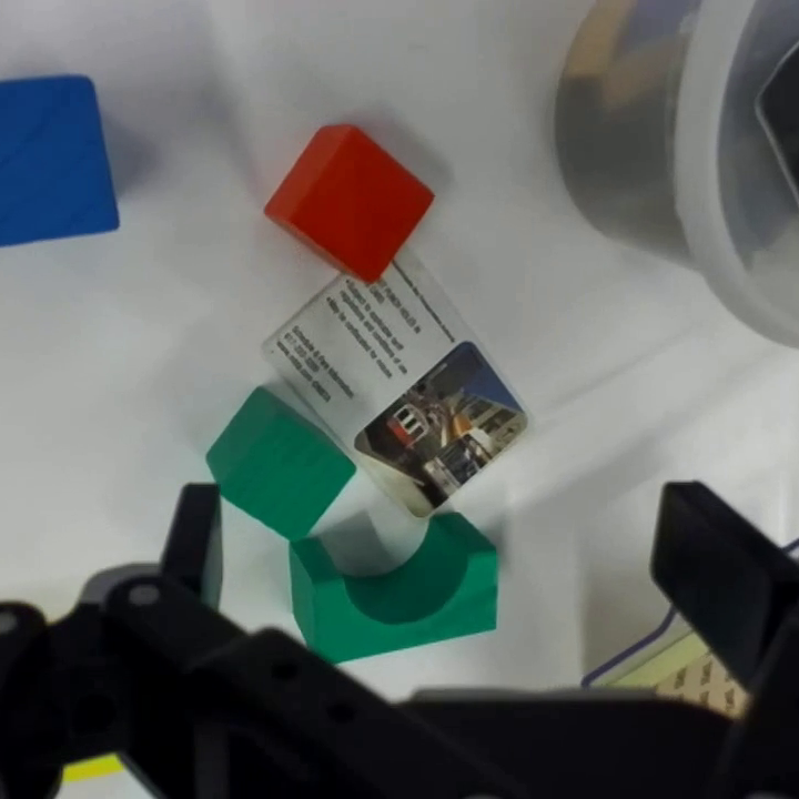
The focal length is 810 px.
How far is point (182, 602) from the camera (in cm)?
11.5
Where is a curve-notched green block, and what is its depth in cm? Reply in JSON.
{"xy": [400, 605], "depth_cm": 25.7}
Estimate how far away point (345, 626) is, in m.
0.24
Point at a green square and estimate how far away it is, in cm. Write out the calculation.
Position in the image: (279, 464)
Edges: (226, 427), (327, 507)
Size in the image = √((327 − 226)² + (507 − 427)²) = 129 px
Actual size ≈ 3.8 cm
Distance = focal length × actual size ÷ size in the image = 810 × 3.8 ÷ 129 = 23.9 cm
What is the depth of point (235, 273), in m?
0.23
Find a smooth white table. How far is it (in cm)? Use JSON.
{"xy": [39, 366], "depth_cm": 22.9}
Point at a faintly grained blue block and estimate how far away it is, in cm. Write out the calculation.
Position in the image: (29, 164)
Edges: (12, 80), (39, 241)
Size in the image = √((39 − 12)² + (241 − 80)²) = 163 px
Actual size ≈ 3.0 cm
Distance = focal length × actual size ÷ size in the image = 810 × 3.0 ÷ 163 = 14.9 cm
